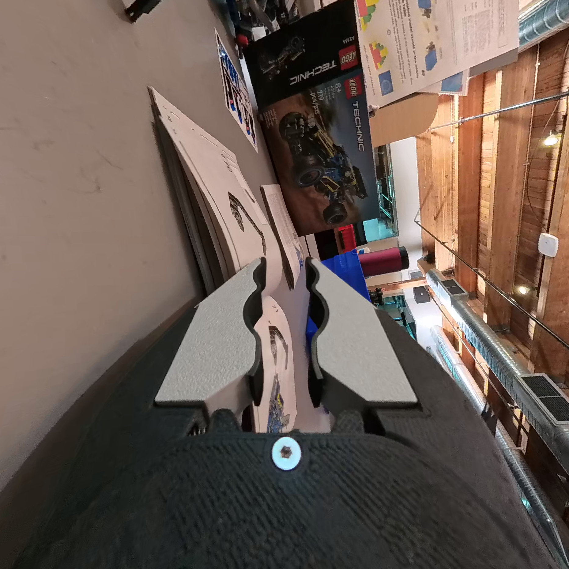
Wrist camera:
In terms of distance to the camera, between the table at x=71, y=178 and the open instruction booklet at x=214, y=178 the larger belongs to the open instruction booklet.
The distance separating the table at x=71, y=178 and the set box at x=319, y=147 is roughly 328 mm.
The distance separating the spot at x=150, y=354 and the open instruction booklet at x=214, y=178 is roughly 120 mm.
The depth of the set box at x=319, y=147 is 345 mm.
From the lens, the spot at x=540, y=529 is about 3846 mm away.
